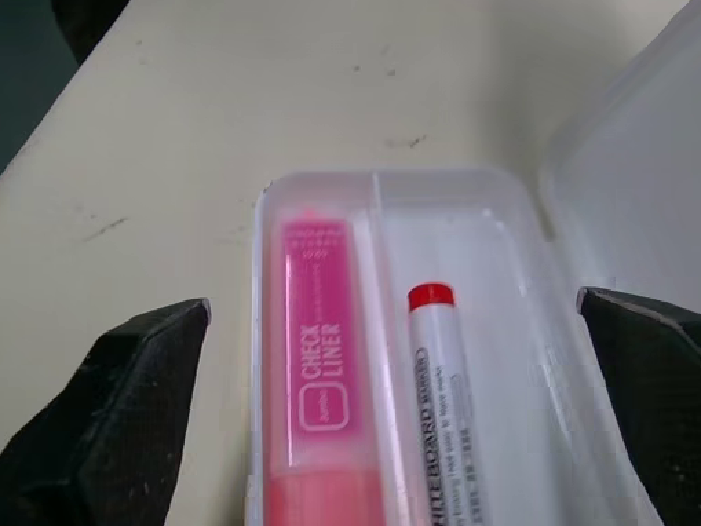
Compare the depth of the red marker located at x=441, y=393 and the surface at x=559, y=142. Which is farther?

the surface at x=559, y=142

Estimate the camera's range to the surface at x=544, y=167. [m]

about 0.197m

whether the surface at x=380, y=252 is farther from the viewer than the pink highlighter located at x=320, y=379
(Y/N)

Y

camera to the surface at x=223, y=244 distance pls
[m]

about 0.172m

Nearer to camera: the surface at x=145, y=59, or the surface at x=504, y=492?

the surface at x=504, y=492

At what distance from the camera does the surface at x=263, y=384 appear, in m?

about 0.138m

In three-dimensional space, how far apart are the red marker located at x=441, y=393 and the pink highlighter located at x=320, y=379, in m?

about 0.033m

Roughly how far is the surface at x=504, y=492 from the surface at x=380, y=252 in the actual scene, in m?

about 0.076m

